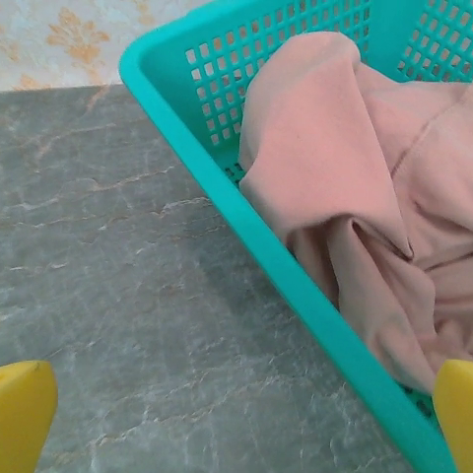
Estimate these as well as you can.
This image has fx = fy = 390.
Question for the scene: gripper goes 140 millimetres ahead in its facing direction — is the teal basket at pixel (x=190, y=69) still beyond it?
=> yes
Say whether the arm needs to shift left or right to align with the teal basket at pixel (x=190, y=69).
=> left
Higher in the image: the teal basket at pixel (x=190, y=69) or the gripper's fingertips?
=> the teal basket at pixel (x=190, y=69)
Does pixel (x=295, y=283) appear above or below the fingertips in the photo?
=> above
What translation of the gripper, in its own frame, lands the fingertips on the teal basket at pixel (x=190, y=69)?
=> left 37 millimetres / up 58 millimetres / forward 217 millimetres
